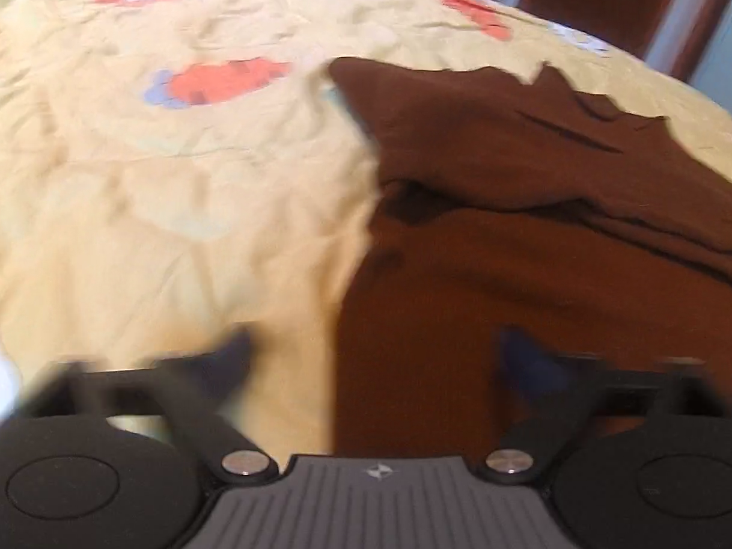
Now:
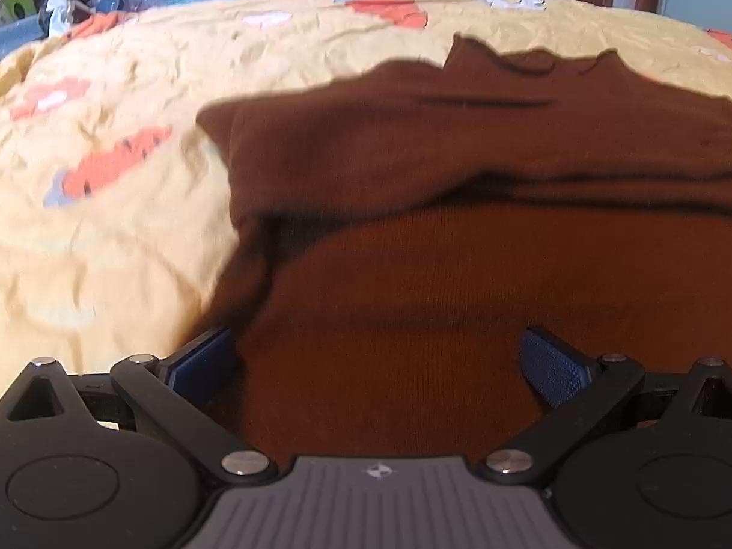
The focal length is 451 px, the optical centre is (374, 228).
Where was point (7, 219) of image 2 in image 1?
[100, 103]
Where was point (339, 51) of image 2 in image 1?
[439, 40]
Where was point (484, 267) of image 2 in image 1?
[571, 274]
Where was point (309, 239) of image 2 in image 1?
[441, 212]
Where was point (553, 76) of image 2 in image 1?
[616, 125]
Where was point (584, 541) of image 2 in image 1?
on the gripper
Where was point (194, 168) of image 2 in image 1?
[321, 112]
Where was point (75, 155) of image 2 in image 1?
[179, 59]
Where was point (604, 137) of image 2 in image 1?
[656, 194]
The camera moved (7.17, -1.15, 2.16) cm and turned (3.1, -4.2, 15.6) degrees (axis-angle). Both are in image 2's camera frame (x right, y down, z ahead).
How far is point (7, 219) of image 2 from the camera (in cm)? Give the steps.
Match in image 1: (100, 103)
Lens distortion: too large to triangulate
Depth by eye: about 20.6 cm
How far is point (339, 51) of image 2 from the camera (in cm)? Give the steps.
Match in image 1: (439, 40)
Lens distortion: too large to triangulate
Depth by eye: about 36.9 cm
